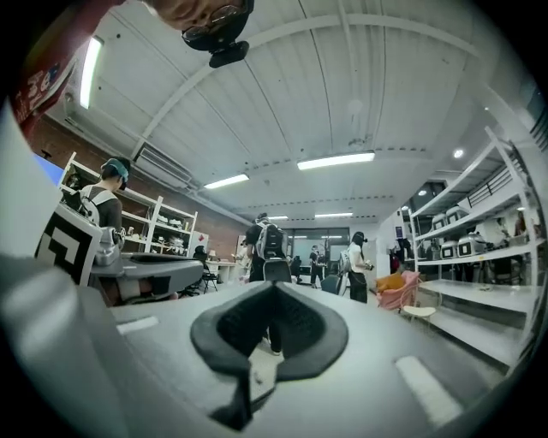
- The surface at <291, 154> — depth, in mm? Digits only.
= 2151
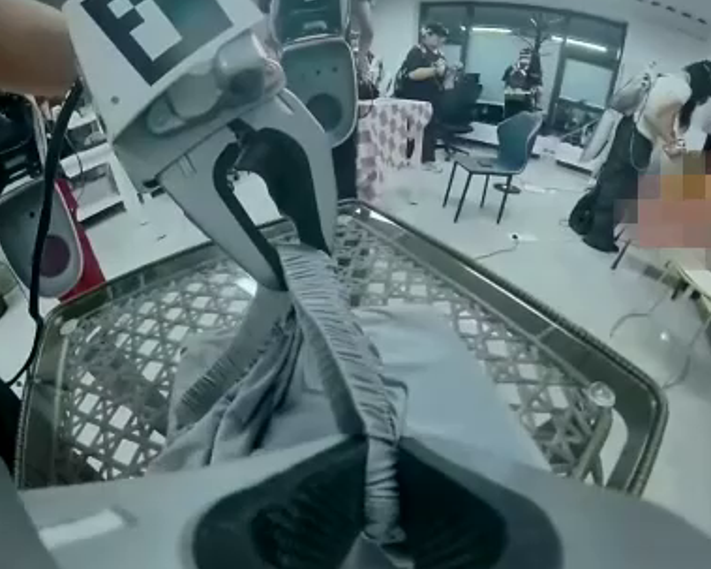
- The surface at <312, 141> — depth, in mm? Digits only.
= 168
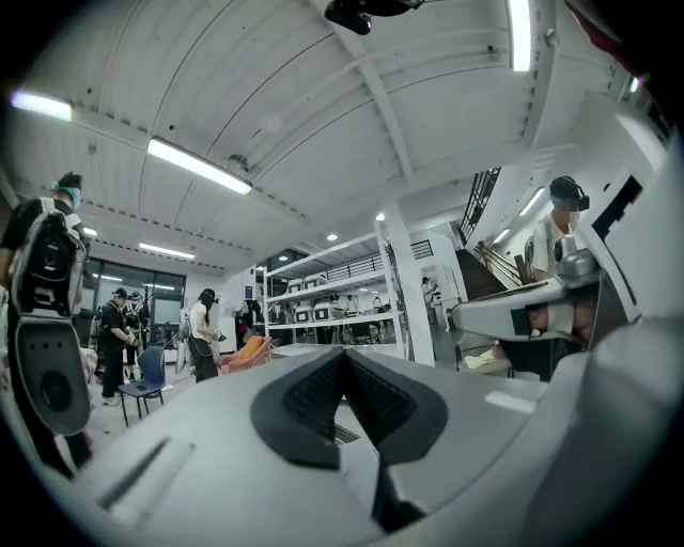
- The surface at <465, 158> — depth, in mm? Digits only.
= 1646
